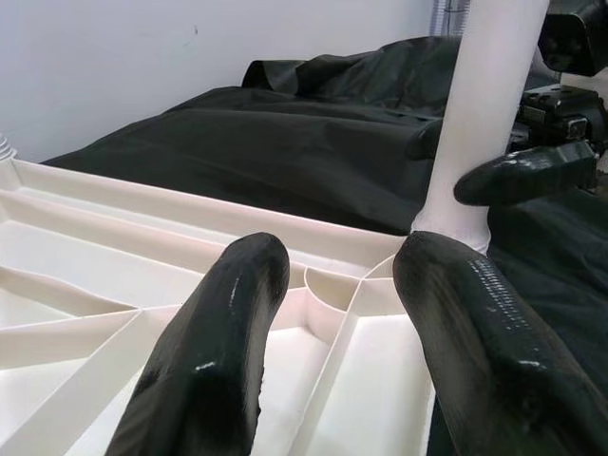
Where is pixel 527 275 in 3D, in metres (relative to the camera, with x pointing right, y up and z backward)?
(0.174, -0.036, -0.304)

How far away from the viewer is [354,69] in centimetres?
75.3

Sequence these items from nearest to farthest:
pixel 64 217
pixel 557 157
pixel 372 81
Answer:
pixel 557 157 < pixel 64 217 < pixel 372 81

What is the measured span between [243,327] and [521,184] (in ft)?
0.68

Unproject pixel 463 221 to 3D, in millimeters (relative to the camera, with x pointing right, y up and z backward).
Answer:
(102, 5, -252)

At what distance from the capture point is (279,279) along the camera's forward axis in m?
0.09

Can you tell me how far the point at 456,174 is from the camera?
0.24 meters

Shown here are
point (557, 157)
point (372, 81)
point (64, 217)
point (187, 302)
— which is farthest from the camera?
point (372, 81)

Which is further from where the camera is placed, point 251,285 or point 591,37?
point 591,37

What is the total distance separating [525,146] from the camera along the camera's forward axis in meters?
0.26

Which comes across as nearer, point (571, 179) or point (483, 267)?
point (483, 267)

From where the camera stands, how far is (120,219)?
11.97 inches

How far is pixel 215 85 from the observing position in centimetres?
78.4

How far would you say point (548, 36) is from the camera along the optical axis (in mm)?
233

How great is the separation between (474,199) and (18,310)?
296 mm

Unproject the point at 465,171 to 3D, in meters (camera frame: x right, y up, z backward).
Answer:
(0.096, 0.035, -0.235)

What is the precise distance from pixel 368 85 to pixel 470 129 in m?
0.56

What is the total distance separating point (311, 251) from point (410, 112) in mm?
484

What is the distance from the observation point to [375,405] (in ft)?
0.63

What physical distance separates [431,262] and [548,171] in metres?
0.17

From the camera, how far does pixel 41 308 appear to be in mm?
257

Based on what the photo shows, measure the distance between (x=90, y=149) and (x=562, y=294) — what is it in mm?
560

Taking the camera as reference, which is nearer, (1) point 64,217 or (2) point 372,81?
(1) point 64,217
